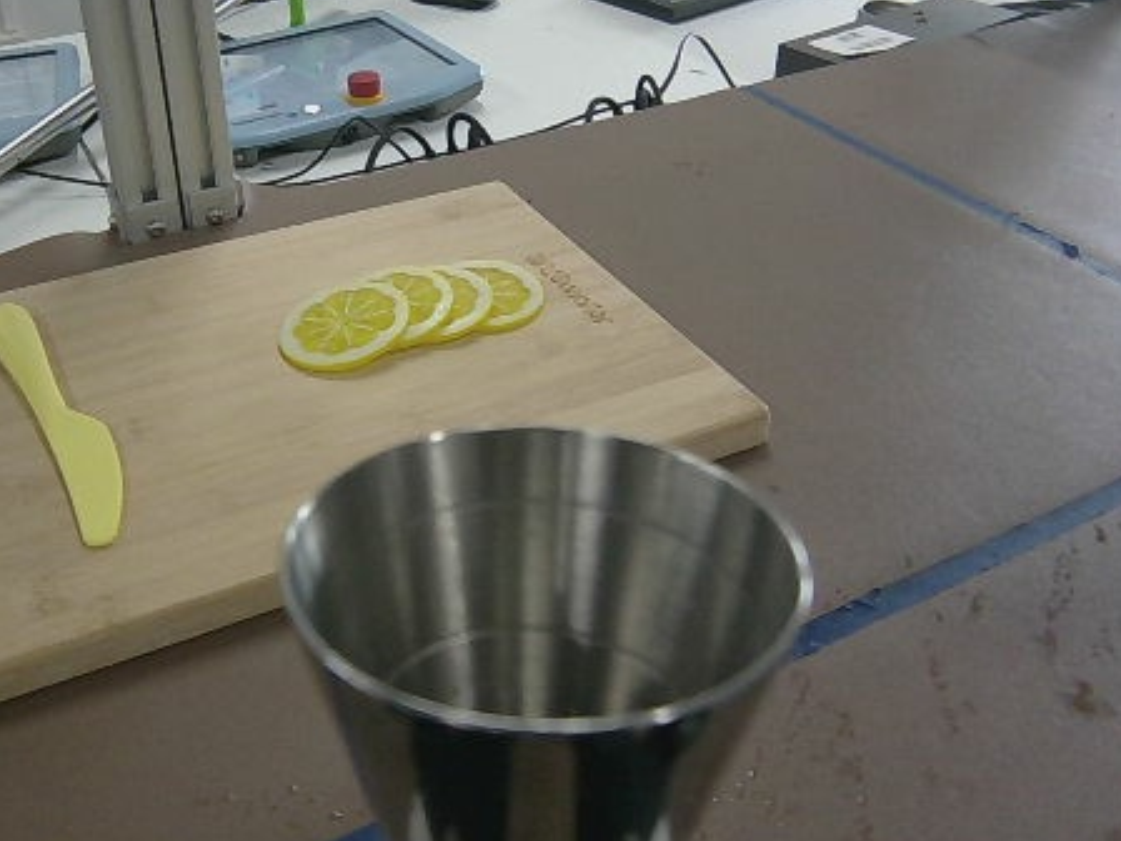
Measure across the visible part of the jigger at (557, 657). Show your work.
Physical span ≈ 5.0 cm
Edges: (314, 657), (784, 657)
Apparent span = 784 - 314 = 470 px
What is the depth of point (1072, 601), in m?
0.40
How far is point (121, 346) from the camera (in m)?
0.51
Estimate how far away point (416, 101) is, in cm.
99.7
